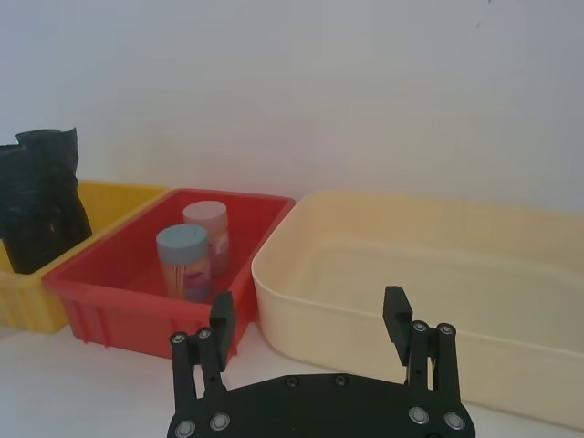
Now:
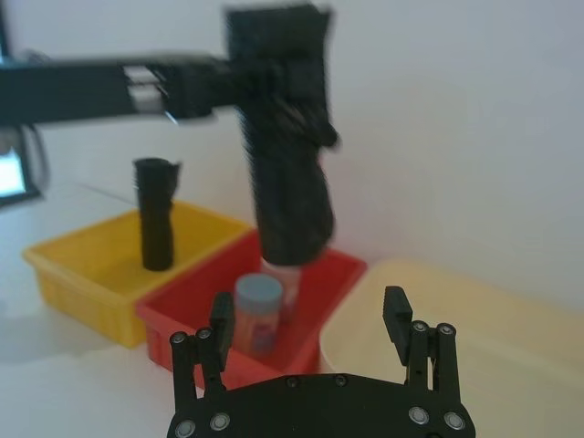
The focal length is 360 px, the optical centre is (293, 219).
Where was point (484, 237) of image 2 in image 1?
[425, 180]
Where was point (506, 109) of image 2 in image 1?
[428, 48]
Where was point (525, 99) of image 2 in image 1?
[443, 36]
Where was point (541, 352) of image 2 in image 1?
[488, 278]
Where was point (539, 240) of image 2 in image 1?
[475, 174]
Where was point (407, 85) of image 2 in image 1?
[331, 36]
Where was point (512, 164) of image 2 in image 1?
[440, 103]
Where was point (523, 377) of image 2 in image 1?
[474, 302]
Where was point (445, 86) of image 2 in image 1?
[368, 32]
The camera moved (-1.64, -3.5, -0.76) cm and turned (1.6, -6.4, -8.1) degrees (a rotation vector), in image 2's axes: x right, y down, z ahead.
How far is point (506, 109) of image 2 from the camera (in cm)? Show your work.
Same point in image 1: (428, 48)
Lens distortion: small
Without the rotation = (428, 48) rotated by (-1.6, 6.4, 8.1) degrees = (497, 76)
Shift in y = 76 − 109 = -33 px
Pixels from centre = 76 − 219 = -143 px
Depth = (focal length × move down − pixels from centre × move ahead) / shift = (360 × (-3.5) − (-143) × (-0.76)) / (-33) = (-1260 − 108.68) / (-33) = -1368.68 / (-33) = 41.5 cm
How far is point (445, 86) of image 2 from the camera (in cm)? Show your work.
Same point in image 1: (368, 32)
Lens distortion: small
Without the rotation = (368, 32) rotated by (-1.6, 6.4, 8.1) degrees = (435, 54)
Shift in y = 54 − 86 = -32 px
Pixels from centre = 54 − 219 = -165 px
Depth = (focal length × move down − pixels from centre × move ahead) / shift = (360 × (-3.5) − (-165) × (-0.76)) / (-32) = (-1260 − 125.4) / (-32) = -1385.4 / (-32) = 43.3 cm
